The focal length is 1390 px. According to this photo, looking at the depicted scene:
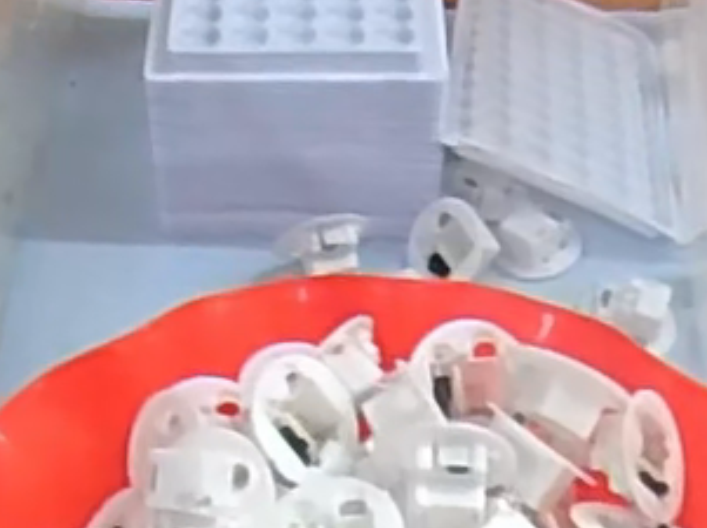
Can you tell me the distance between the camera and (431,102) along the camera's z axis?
458 millimetres

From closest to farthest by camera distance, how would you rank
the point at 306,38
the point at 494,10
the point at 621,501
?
the point at 621,501 < the point at 306,38 < the point at 494,10

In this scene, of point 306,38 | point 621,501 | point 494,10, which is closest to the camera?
point 621,501

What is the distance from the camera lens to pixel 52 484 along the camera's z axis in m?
0.35

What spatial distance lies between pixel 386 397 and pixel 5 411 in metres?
0.10

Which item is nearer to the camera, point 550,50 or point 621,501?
point 621,501

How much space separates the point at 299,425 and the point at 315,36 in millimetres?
164

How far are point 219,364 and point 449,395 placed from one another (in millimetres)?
62

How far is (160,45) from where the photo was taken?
45.4 cm

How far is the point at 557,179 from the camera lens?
0.48 metres

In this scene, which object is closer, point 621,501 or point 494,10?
point 621,501

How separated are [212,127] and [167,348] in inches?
4.47

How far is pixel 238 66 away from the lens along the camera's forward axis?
0.45 metres

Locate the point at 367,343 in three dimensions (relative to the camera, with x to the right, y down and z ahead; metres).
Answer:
(0.004, 0.021, 0.367)

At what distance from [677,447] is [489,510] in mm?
60

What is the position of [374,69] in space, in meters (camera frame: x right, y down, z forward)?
(0.007, -0.062, 0.450)

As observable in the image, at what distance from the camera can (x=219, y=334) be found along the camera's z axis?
1.226 ft

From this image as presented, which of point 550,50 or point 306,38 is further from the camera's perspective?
point 550,50

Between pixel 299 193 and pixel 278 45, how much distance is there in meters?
0.05

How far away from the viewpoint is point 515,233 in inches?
19.01

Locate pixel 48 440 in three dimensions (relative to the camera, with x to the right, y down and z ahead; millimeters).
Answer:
(-77, 45, 351)

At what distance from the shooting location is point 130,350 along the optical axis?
367 millimetres

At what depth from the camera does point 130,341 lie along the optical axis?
1.207ft
